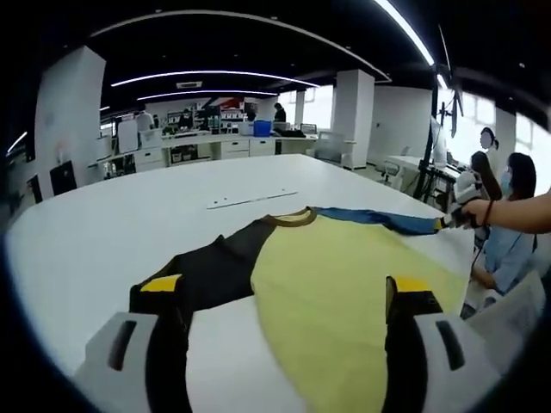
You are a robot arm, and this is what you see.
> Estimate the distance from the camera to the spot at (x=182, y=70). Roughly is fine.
I'd say 11 ft.
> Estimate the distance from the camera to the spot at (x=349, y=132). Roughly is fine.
I'd say 14 ft.
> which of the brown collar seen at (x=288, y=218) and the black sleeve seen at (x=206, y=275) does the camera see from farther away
I'd go with the brown collar.
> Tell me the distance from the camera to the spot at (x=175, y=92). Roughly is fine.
I'd say 16 ft.
